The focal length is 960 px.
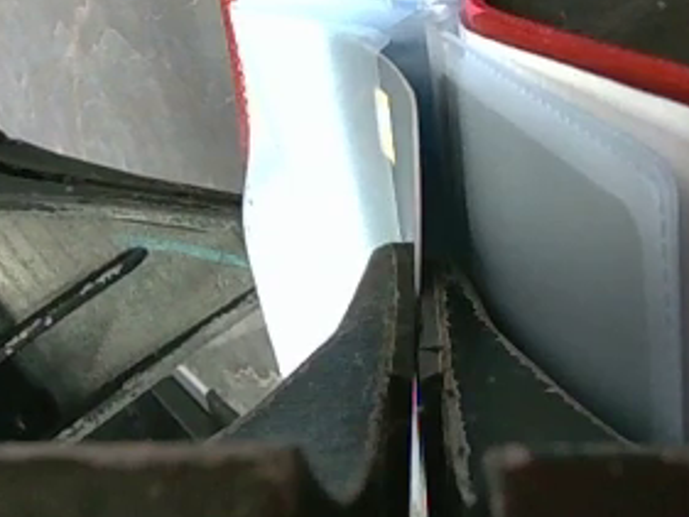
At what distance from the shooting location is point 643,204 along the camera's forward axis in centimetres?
10.8

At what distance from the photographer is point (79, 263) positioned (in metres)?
0.211

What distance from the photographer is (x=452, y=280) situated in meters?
0.130

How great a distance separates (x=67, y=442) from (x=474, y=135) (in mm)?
123

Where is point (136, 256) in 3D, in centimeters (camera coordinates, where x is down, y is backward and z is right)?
(-0.1, -20.9, -4.4)

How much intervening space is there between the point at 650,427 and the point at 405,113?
2.37 inches

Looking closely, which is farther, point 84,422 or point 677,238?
point 84,422

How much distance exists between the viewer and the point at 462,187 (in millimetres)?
139

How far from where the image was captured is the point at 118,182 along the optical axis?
0.216 metres

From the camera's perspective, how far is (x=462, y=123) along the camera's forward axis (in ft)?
0.445

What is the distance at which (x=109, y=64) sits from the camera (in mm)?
319

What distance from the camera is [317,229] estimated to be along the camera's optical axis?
18.9 centimetres

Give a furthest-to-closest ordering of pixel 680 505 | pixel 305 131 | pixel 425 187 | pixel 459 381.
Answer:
pixel 305 131 > pixel 425 187 > pixel 459 381 > pixel 680 505

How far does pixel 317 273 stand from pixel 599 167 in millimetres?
88

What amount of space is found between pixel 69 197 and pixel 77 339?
0.104 ft

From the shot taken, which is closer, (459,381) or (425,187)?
(459,381)

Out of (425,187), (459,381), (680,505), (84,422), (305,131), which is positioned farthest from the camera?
(84,422)

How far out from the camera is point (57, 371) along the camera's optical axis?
21.9 cm

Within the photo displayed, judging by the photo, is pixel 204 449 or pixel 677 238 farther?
pixel 677 238

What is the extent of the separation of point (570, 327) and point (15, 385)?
13.8 centimetres

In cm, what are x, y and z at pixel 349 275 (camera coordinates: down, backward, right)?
(0.3, -18.6, 0.1)

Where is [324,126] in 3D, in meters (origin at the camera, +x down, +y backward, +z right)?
(-0.025, -0.177, -0.003)
